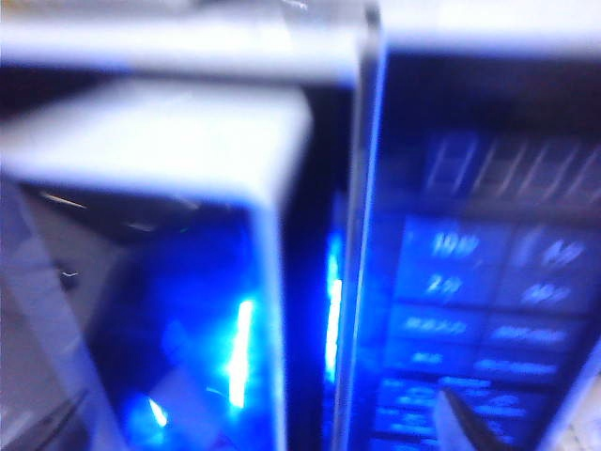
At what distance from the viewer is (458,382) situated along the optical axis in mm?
145

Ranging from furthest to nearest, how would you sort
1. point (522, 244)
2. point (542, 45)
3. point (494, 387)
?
point (494, 387), point (522, 244), point (542, 45)

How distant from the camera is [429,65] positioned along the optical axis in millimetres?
91

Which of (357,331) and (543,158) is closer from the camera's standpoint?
(543,158)

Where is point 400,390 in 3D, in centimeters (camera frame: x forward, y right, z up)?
(15.2, 3.4, -5.9)

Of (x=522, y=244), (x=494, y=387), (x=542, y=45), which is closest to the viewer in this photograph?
(x=542, y=45)

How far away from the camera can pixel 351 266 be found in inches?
4.99

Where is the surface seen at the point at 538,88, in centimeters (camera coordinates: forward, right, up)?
(9.2, 5.0, 2.9)

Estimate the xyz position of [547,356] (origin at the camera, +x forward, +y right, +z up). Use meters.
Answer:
(0.133, 0.074, -0.041)

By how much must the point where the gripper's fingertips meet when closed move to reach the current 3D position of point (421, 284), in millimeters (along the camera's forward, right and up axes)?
(28, 42, 20)

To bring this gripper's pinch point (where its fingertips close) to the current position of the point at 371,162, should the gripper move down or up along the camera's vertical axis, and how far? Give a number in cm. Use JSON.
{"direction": "up", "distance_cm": 5.2}

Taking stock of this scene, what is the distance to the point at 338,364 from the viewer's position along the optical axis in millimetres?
152

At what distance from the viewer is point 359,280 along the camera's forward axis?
12.7cm

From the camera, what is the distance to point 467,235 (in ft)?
0.371

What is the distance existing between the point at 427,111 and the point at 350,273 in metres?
0.053

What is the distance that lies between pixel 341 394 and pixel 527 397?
0.063 metres

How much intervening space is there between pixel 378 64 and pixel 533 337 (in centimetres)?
9.4

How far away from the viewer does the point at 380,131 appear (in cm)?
10.0

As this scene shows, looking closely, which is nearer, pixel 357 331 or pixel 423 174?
pixel 423 174

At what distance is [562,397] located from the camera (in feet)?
0.466

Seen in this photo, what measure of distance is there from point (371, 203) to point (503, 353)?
6.8 centimetres

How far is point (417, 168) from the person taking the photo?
0.343 ft

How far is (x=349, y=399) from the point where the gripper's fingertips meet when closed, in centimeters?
7.4

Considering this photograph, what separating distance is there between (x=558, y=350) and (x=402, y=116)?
0.295 ft

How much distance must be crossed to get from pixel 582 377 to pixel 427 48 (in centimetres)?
11.5

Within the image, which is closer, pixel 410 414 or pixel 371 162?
pixel 371 162
